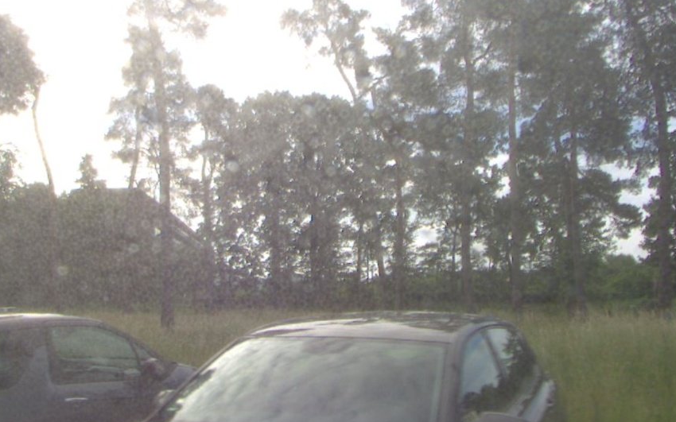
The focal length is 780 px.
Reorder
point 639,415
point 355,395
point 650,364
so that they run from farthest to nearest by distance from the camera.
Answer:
point 650,364, point 639,415, point 355,395

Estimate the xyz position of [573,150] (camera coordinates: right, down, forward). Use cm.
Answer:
(1250, -296, 4495)

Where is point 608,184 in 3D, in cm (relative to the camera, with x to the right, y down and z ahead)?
(1636, -134, 5101)

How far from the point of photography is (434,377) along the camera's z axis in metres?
4.22

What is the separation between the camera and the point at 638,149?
4721cm

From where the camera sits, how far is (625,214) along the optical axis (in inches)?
1993

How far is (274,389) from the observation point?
4621 millimetres

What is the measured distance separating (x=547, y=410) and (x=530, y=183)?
5023 cm

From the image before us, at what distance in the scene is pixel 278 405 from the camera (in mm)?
4532

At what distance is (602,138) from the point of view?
158ft

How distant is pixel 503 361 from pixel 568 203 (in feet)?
157

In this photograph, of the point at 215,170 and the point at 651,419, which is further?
the point at 215,170

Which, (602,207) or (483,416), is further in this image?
(602,207)

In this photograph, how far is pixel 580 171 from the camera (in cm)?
5289

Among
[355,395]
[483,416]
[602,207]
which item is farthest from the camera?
[602,207]

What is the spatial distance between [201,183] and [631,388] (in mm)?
52362

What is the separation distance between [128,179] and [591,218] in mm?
34166

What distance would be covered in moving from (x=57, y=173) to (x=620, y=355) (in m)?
39.8

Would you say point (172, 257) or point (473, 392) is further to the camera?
point (172, 257)

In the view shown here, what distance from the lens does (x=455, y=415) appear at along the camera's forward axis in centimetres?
313

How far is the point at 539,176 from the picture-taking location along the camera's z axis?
5385 cm

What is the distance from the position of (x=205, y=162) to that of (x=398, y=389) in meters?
51.8

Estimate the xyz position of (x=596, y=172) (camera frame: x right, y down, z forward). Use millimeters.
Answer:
(15920, -2127, 51969)
